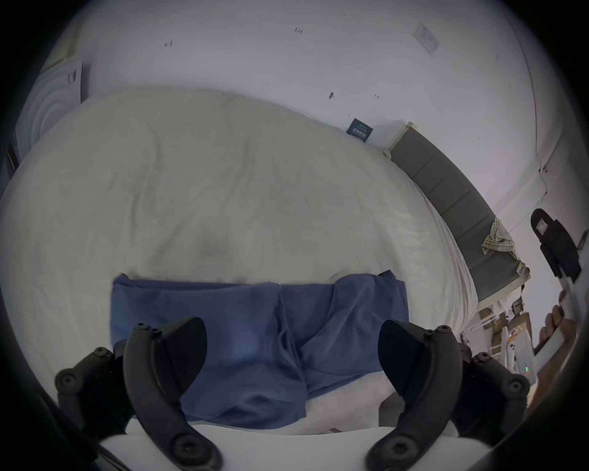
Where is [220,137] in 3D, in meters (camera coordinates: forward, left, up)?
(0.363, 0.185, 0.246)

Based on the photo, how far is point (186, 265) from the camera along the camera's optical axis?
0.190 metres

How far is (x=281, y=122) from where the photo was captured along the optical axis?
58.3 cm

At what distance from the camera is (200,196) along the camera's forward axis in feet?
0.826

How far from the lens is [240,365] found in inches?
5.87

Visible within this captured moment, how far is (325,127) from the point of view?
2.697 feet

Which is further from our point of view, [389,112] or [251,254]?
[389,112]

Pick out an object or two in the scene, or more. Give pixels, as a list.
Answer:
- shirt (255, 334)

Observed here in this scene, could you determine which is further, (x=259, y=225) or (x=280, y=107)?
(x=280, y=107)

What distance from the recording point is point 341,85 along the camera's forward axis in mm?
737

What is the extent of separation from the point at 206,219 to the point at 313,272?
0.598ft

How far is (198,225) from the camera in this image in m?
0.226

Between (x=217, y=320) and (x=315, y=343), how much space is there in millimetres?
121

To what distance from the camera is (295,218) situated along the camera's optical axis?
316 millimetres

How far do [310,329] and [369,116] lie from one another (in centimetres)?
125.7

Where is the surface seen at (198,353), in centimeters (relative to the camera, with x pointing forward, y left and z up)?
(7.2, 5.3, -6.4)

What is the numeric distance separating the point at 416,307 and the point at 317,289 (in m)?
0.287

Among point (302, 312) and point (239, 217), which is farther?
point (239, 217)
